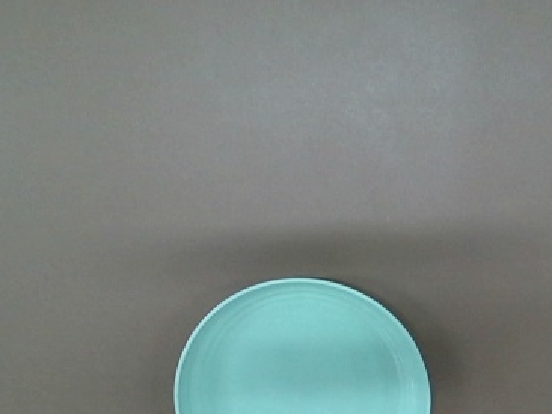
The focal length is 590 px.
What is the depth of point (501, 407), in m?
0.473
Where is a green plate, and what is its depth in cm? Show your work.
Pixel: (303, 386)
Edges: (175, 397), (429, 397)
Apparent size = 429 - 175 = 254 px
Actual size ≈ 19.5 cm
Depth = focal length * actual size / apparent size = 590 * 19.5 / 254 = 45.3 cm
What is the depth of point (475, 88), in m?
0.424
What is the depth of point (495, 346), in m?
0.463
